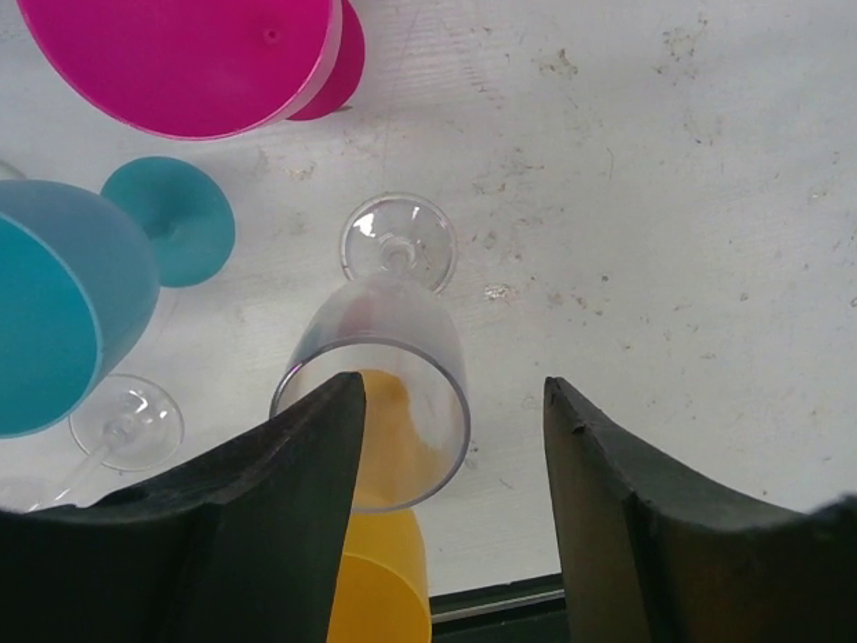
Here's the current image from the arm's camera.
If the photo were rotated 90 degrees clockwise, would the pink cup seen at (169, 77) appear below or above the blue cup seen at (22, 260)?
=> below
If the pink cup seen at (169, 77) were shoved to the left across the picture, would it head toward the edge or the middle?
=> the edge
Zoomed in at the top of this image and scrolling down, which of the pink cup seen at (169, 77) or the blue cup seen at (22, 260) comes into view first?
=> the pink cup
